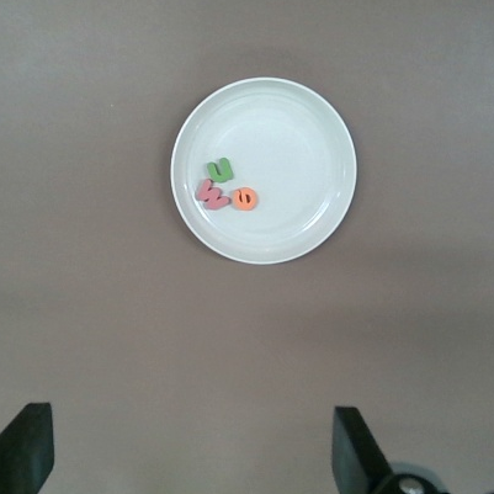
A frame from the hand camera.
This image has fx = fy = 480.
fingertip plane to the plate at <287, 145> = 37.3 centimeters
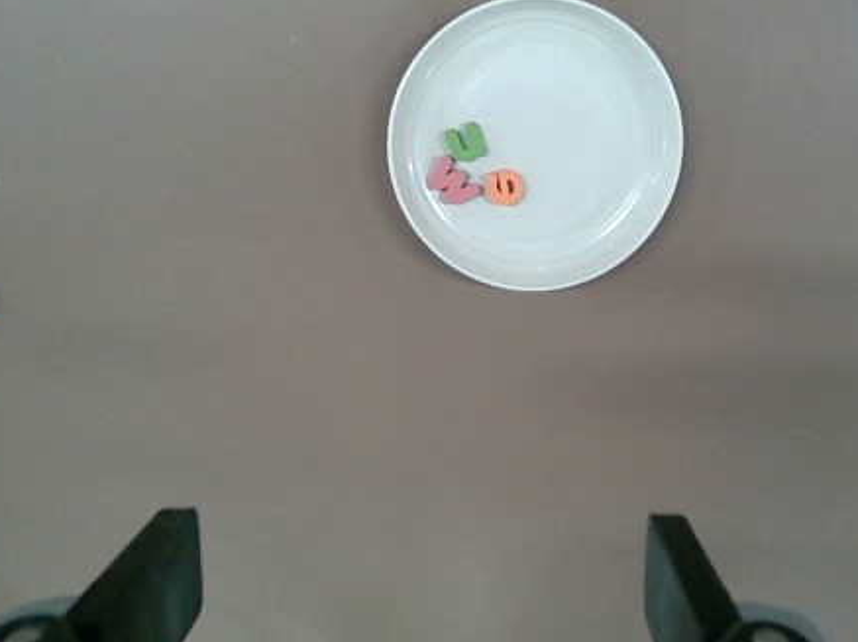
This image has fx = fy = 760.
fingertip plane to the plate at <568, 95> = 37.4 centimeters
